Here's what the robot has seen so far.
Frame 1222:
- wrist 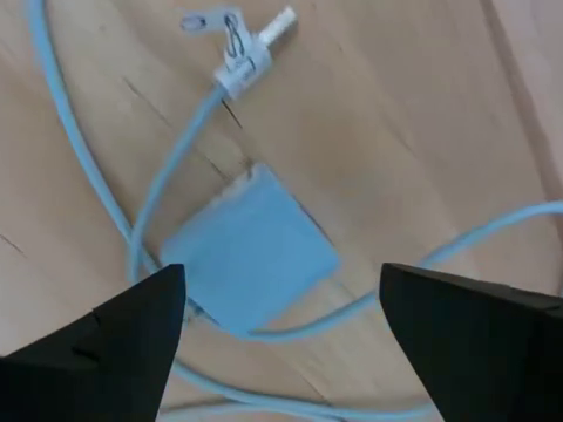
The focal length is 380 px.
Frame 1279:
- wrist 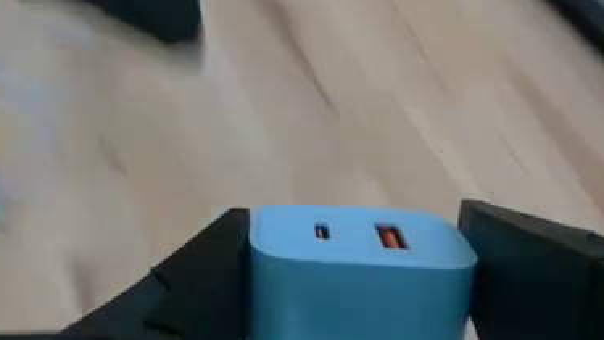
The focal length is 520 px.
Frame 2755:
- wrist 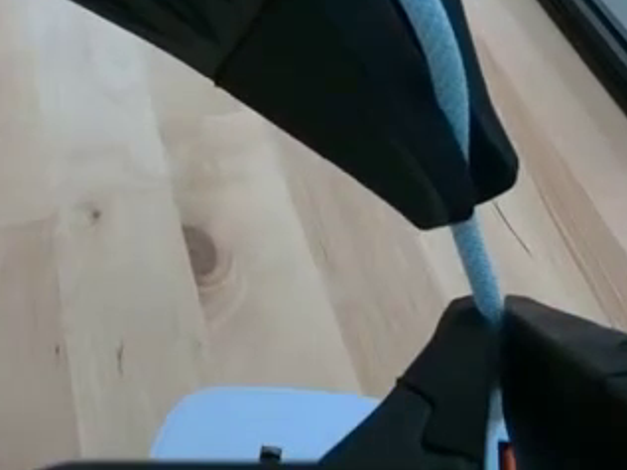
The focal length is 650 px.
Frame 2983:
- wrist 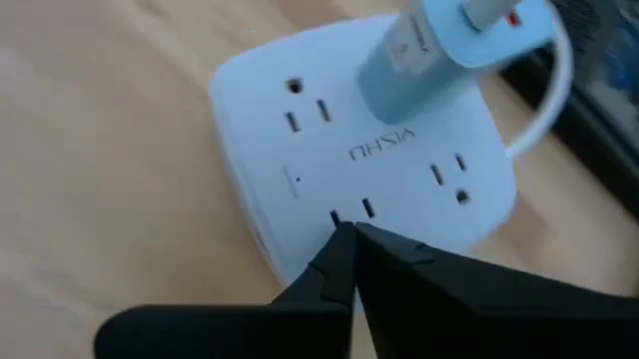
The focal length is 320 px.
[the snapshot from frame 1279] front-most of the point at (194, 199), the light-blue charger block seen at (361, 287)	The light-blue charger block seen at (361, 287).
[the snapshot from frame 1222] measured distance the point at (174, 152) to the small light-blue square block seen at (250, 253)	4.4 cm.
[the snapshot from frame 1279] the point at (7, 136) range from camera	32.9 cm.
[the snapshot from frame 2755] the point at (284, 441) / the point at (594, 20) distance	24.8 cm.
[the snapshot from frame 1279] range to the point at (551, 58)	35.1 cm.
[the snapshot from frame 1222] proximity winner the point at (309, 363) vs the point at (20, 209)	The point at (20, 209).
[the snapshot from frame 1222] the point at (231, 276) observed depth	13.7 cm.
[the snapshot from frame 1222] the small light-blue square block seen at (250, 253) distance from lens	13.5 cm.
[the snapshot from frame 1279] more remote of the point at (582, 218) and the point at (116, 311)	The point at (582, 218).
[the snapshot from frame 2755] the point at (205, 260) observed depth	22.3 cm.
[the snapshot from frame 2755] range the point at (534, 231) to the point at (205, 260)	12.1 cm.
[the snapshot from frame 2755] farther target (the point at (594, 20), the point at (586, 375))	The point at (594, 20).
